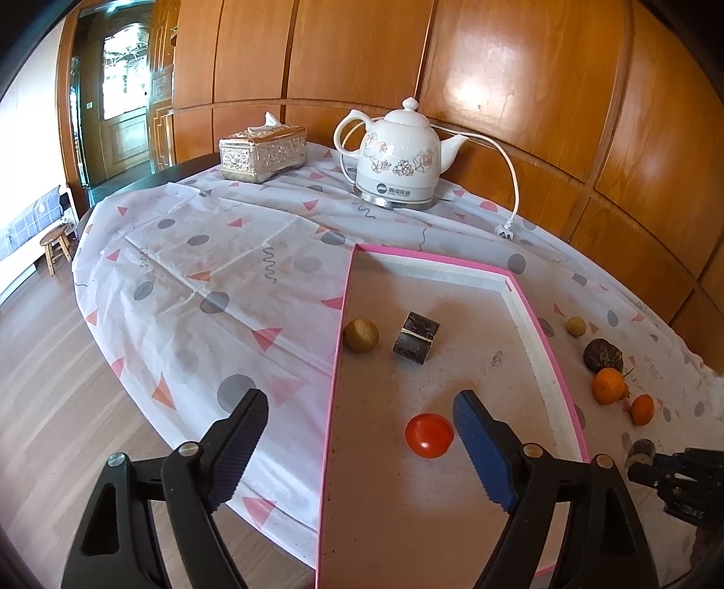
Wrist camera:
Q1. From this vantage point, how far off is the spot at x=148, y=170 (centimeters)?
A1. That's 187.9cm.

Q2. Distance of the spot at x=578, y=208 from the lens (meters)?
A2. Approximately 0.389m.

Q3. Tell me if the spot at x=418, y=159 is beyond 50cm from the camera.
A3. No

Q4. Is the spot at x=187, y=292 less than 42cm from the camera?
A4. Yes

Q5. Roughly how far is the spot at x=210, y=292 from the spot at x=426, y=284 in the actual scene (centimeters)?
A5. About 22.3cm, straight-line.

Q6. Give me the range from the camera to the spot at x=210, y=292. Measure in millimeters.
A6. Close to 246mm.

